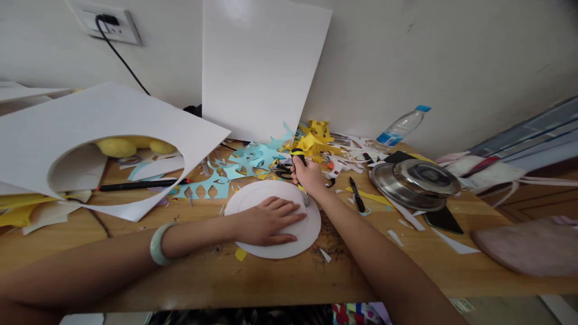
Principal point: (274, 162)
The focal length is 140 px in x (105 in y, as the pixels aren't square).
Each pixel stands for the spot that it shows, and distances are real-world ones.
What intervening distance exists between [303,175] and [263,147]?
0.16 metres

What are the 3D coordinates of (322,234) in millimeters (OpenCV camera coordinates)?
(91, 180, 270)

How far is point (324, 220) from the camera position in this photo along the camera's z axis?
29.5 centimetres

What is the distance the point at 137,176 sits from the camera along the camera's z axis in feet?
0.98

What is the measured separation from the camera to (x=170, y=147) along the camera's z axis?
0.38 m

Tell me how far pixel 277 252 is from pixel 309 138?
352 millimetres

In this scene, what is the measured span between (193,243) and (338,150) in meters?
0.48

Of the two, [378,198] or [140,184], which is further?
[378,198]

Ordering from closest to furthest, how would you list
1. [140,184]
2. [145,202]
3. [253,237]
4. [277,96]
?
[253,237] → [145,202] → [140,184] → [277,96]

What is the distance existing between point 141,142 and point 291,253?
43.9 cm

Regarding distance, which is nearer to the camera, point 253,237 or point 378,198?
point 253,237

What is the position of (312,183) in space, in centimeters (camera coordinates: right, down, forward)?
(7.5, 5.4, 28.0)

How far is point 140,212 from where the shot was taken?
0.25 m

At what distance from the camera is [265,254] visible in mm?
229

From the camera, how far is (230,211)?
0.28 meters

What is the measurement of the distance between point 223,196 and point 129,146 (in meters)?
0.25

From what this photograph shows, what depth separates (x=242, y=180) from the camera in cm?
34.3

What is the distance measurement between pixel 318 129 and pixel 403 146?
1.500 ft

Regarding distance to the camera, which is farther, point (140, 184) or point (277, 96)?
point (277, 96)

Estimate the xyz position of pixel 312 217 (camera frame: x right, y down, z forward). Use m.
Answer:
(0.077, 0.148, 0.289)

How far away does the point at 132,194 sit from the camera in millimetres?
285

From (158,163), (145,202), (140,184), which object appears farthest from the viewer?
(158,163)

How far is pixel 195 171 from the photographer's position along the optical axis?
1.132 feet
